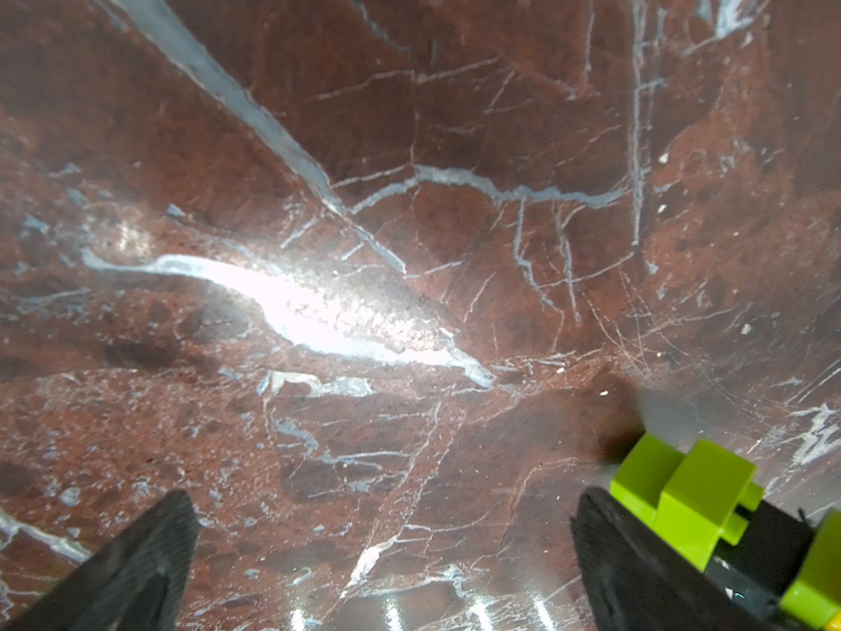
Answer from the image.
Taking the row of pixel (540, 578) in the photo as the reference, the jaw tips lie above it.
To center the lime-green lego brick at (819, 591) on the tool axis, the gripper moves 144mm to the right and 53mm down.
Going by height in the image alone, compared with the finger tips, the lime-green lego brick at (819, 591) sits lower.
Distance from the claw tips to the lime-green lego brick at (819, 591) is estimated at 154mm.
